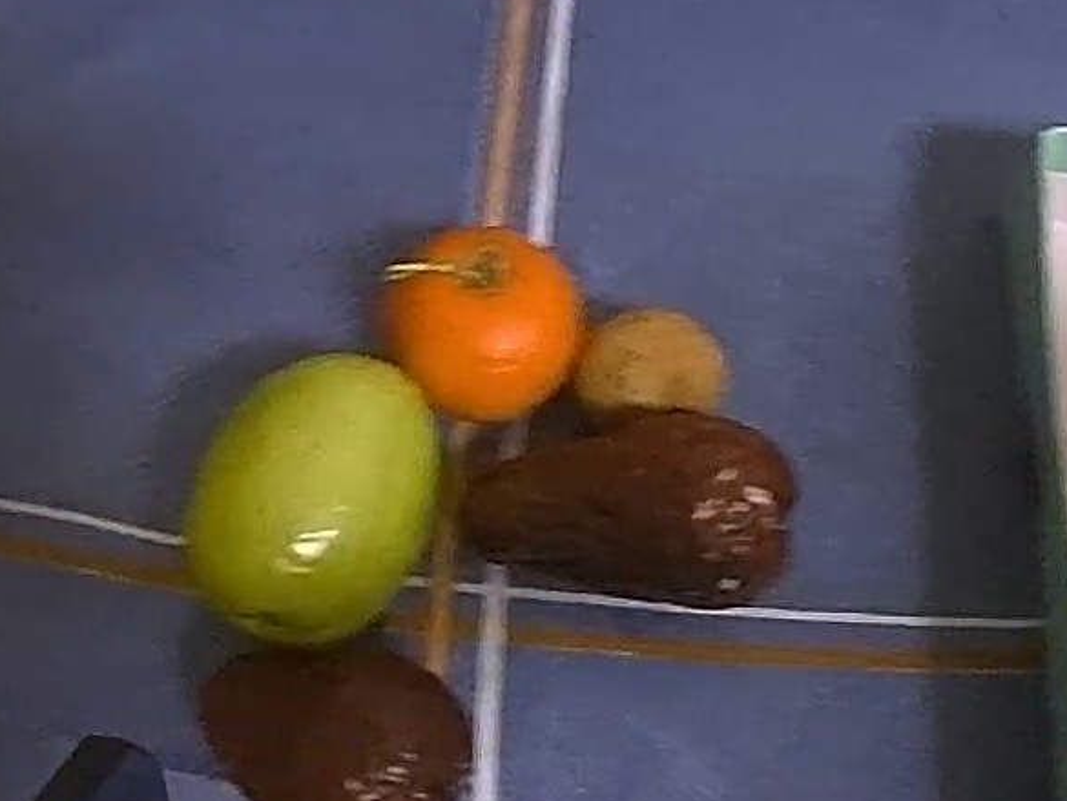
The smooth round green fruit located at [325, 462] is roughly 4cm across.
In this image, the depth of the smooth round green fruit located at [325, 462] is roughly 17cm.
